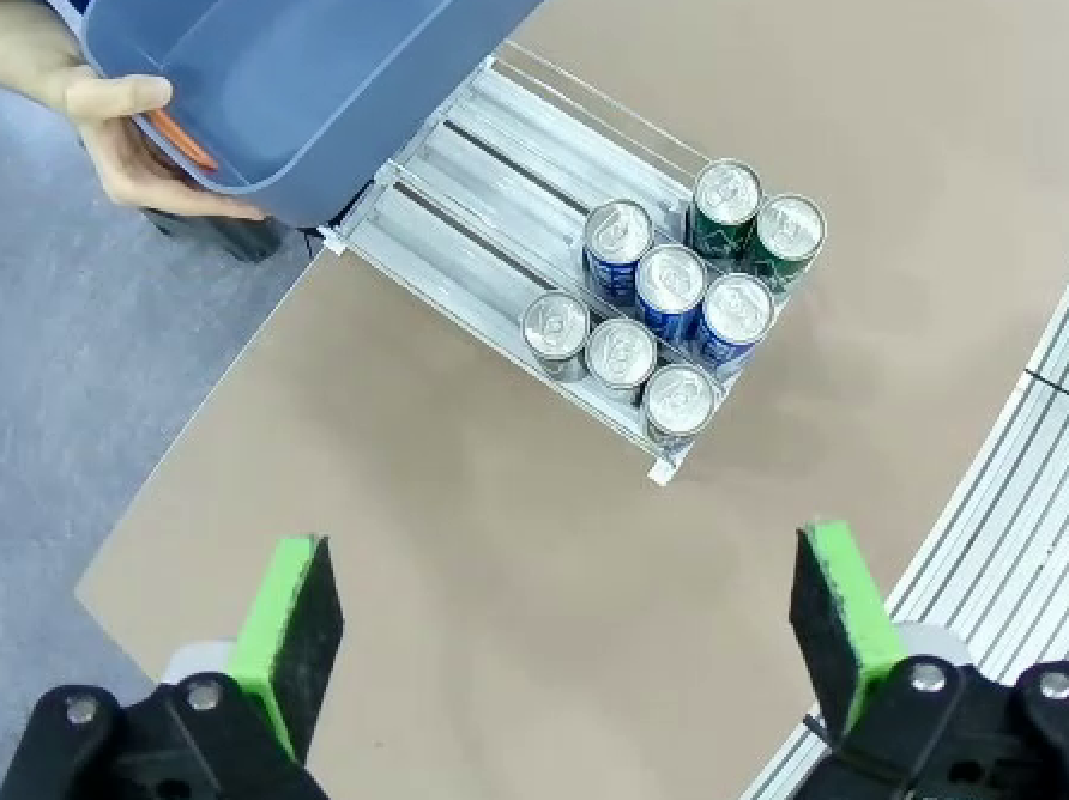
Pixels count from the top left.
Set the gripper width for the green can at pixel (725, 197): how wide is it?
approx. 4.7 centimeters
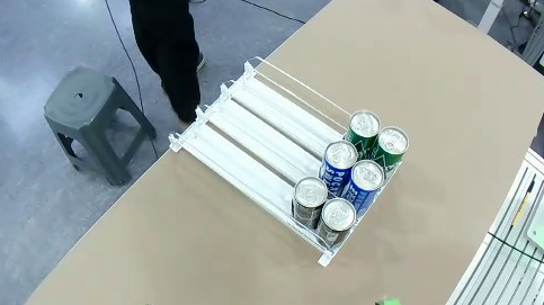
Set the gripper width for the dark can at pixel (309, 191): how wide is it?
approx. 4.4 centimeters
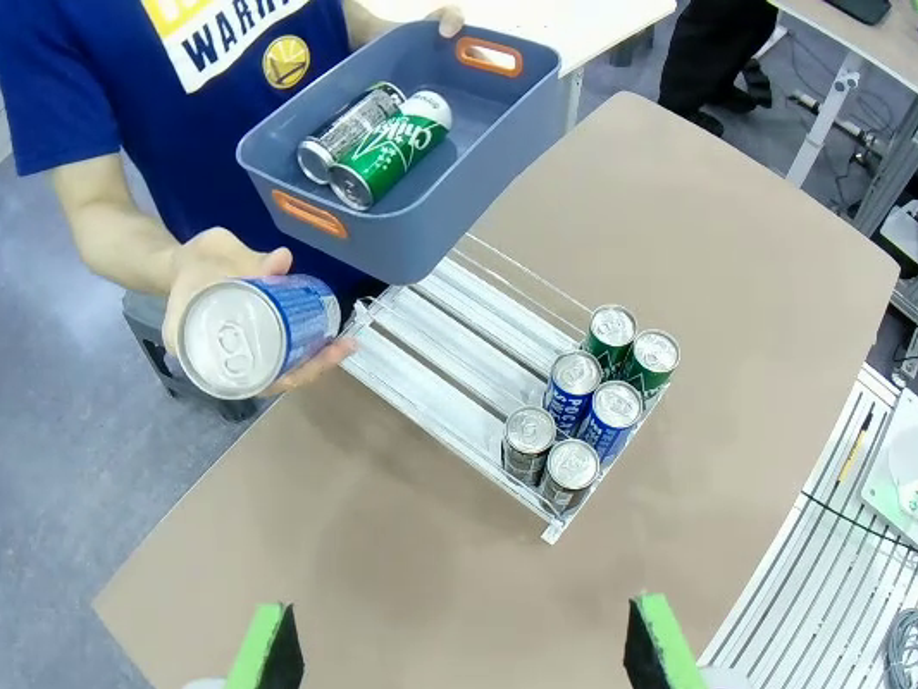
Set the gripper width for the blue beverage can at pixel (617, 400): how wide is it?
approx. 4.5 centimeters
